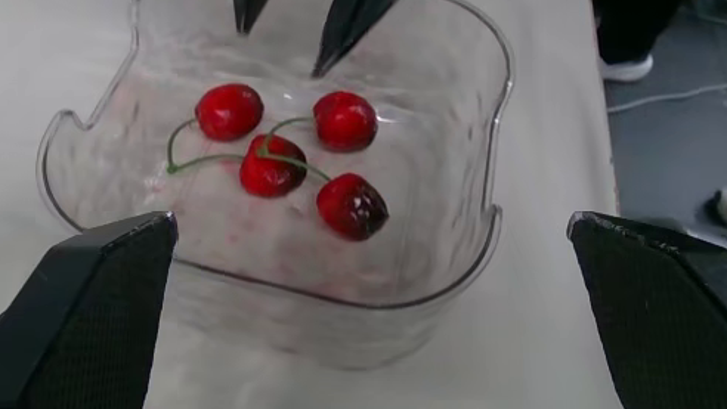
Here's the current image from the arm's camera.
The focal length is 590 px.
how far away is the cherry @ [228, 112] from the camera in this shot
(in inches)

11.1 inches

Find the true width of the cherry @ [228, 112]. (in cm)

3.2 centimetres

